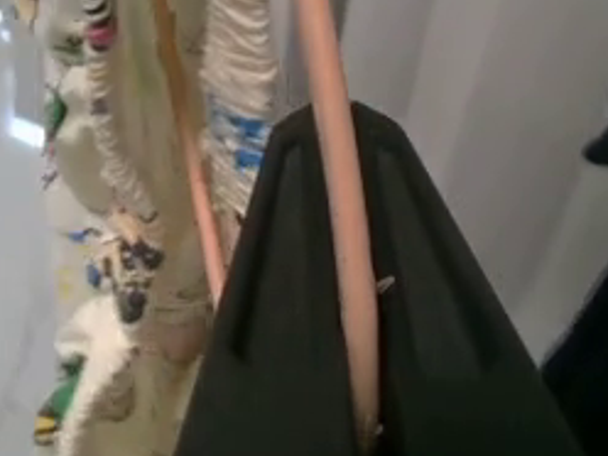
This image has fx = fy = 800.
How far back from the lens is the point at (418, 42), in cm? Somewhere near 100.4cm.
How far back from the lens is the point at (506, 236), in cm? Somewhere near 109.6cm.
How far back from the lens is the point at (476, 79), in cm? Somewhere near 98.2cm.
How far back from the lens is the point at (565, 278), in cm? Somewhere near 107.6cm.
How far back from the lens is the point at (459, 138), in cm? Somewhere near 106.4cm.
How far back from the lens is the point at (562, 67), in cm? Somewhere near 91.1cm.
